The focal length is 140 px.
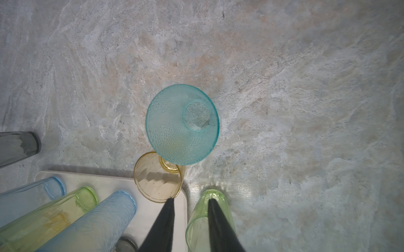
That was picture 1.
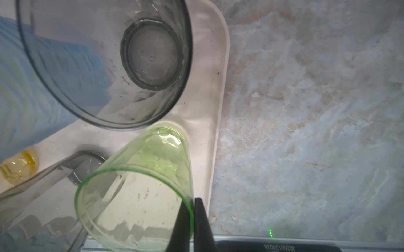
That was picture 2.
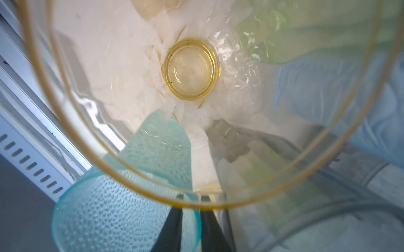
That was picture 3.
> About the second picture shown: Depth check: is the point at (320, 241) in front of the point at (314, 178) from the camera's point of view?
no
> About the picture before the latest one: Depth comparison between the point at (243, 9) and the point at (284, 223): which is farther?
The point at (284, 223), it's more distant.
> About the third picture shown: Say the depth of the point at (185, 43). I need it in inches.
Roughly 6.0 inches.
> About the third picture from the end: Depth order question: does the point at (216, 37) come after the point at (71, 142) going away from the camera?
no
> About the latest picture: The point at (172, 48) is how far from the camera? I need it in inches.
About 6.1 inches.
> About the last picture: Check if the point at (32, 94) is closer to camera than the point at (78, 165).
yes
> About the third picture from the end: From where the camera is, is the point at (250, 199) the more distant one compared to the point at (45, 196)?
no
